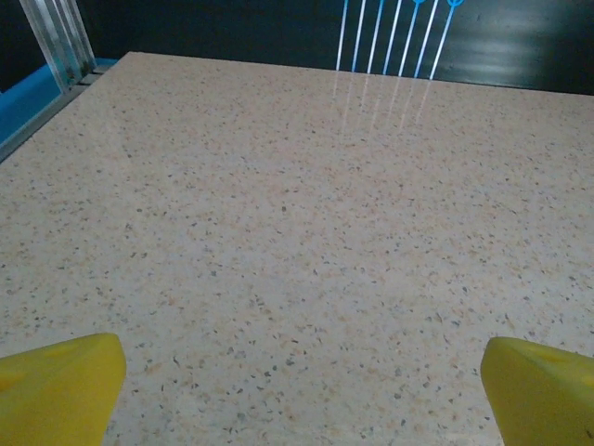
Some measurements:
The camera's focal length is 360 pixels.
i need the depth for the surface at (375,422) 16.2 centimetres
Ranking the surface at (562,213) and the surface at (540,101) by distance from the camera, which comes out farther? the surface at (540,101)
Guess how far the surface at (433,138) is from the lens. 33.3 centimetres
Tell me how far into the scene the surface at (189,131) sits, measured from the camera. 32.1 centimetres
